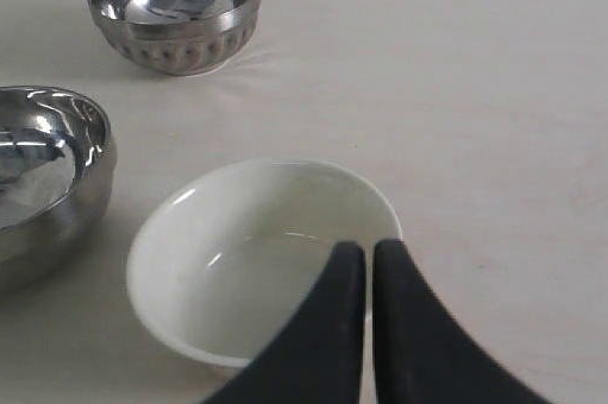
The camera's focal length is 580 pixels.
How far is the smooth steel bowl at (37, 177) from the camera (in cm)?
34.4
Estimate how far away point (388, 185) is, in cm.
39.8
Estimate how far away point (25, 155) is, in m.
0.36
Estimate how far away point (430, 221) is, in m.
0.37
